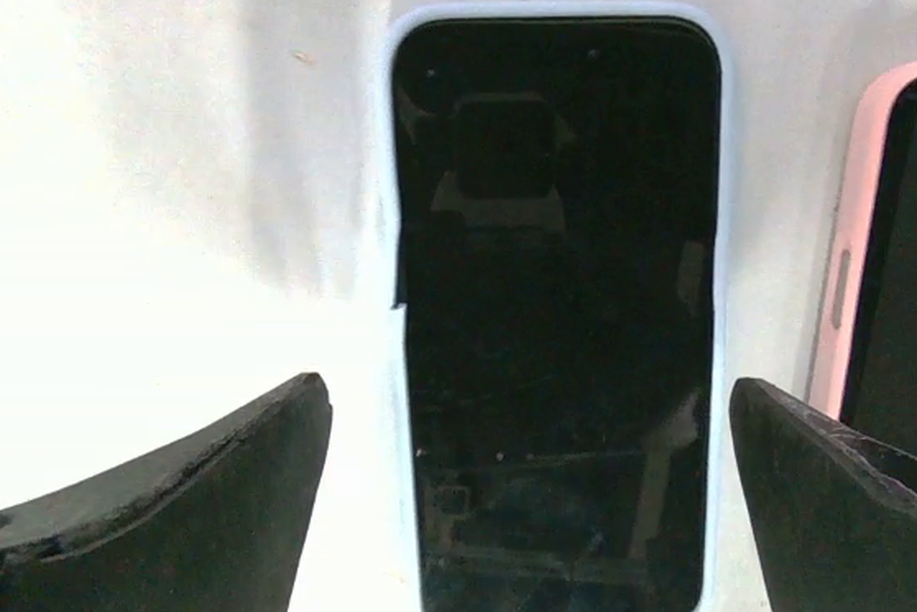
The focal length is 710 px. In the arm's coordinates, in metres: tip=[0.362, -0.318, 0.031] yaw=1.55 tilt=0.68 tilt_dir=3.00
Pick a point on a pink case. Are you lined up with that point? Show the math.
Pink case: at (861, 221)
Where the gripper would land if it went straight down: (519, 380)
Error right in the picture ≈ 0.078 m
Error up in the picture ≈ 0.036 m
Picture right, in the arm's axes = (cos(yaw), sin(yaw)) = (cos(1.55), sin(1.55)) = (0.021, 1.000)
Picture up, in the arm's axes = (-sin(yaw), cos(yaw)) = (-1.000, 0.021)
Move = error right × picture right + error up × picture up = 0.078 × (0.021, 1.000) + 0.036 × (-1.000, 0.021) = (-0.034, 0.079) m
New position = tip + move = (0.362, -0.318) + (-0.034, 0.079) = (0.328, -0.239) m
Distance to move = √((-0.034)² + 0.079²) = 0.086 m
Lined up (within 0.02 m)? 0.086 ≥ 0.02, so no
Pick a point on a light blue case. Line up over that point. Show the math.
Light blue case: at (556, 329)
Where the gripper would land if it went straight down: (519, 380)
Error right in the picture ≈ 0.009 m
Error up in the picture ≈ 0.012 m
Picture right, in the arm's axes = (cos(yaw), sin(yaw)) = (cos(1.55), sin(1.55)) = (0.021, 1.000)
Picture up, in the arm's axes = (-sin(yaw), cos(yaw)) = (-1.000, 0.021)
Move = error right × picture right + error up × picture up = 0.009 × (0.021, 1.000) + 0.012 × (-1.000, 0.021) = (-0.012, 0.009) m
New position = tip + move = (0.362, -0.318) + (-0.012, 0.009) = (0.350, -0.309) m
Distance to move = √((-0.012)² + 0.009²) = 0.015 m
Lined up already (within 0.02 m)? 0.015 < 0.02, so yes
